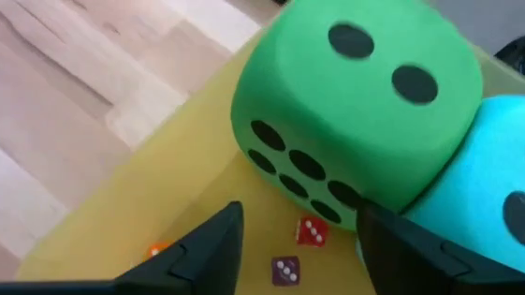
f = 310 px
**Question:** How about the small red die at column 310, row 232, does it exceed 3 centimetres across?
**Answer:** no

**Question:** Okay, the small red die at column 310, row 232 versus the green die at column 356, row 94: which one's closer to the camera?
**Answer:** the green die

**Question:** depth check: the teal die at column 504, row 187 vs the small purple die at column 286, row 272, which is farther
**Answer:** the small purple die

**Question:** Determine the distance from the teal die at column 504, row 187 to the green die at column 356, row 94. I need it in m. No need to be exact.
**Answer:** about 0.06 metres

